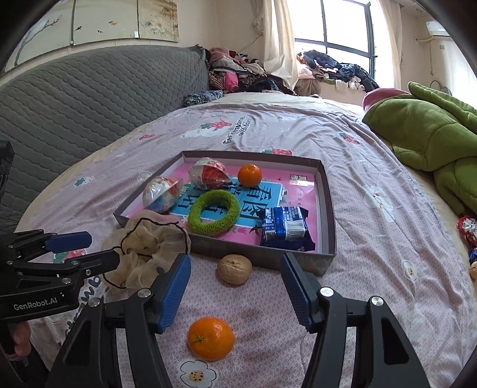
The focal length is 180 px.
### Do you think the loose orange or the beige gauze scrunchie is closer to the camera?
loose orange

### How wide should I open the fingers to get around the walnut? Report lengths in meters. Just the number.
0.035

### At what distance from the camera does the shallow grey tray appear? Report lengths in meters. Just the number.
0.175

